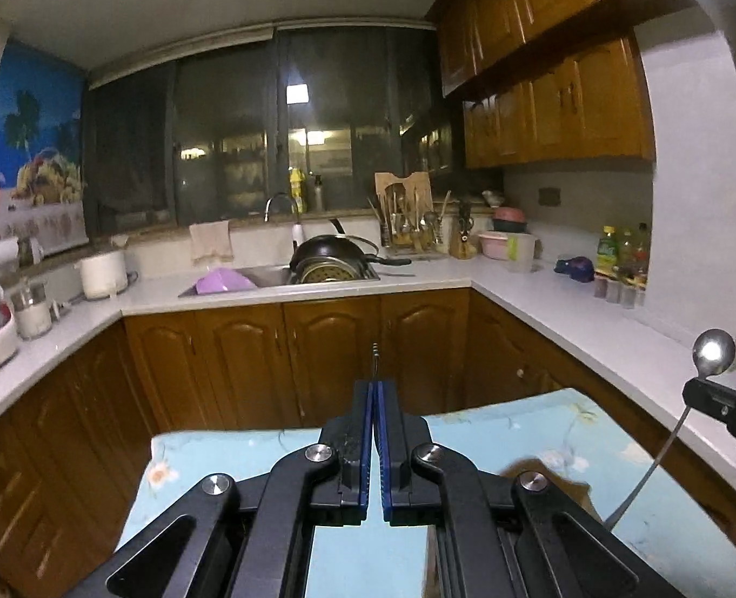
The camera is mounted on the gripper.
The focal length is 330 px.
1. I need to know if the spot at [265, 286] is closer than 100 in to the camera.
Yes
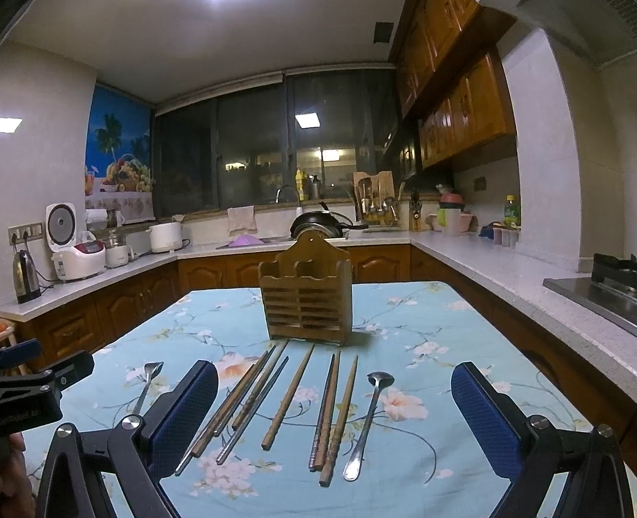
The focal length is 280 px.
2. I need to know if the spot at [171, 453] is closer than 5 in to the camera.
Yes
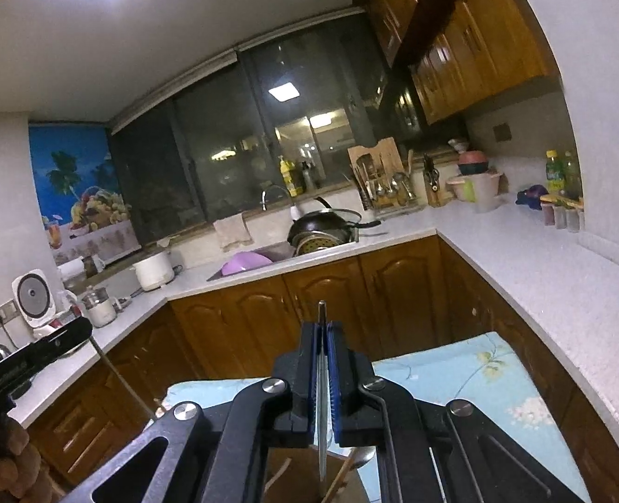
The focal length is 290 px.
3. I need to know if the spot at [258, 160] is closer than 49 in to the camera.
No
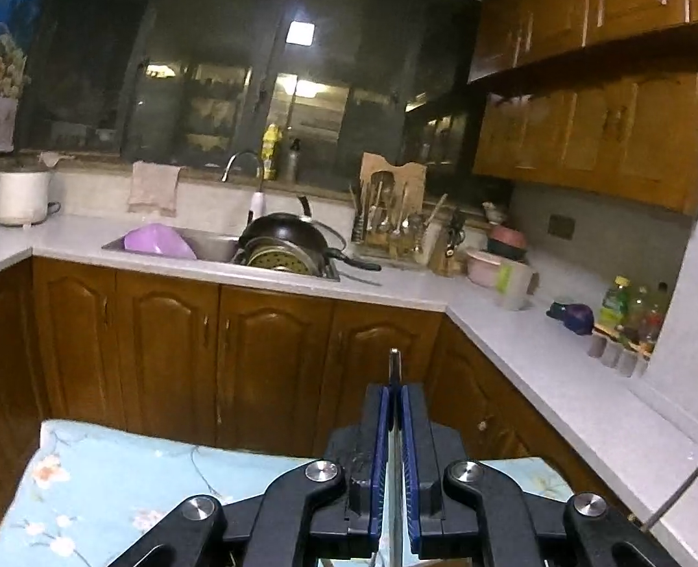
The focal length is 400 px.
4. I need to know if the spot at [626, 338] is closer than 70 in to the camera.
Yes
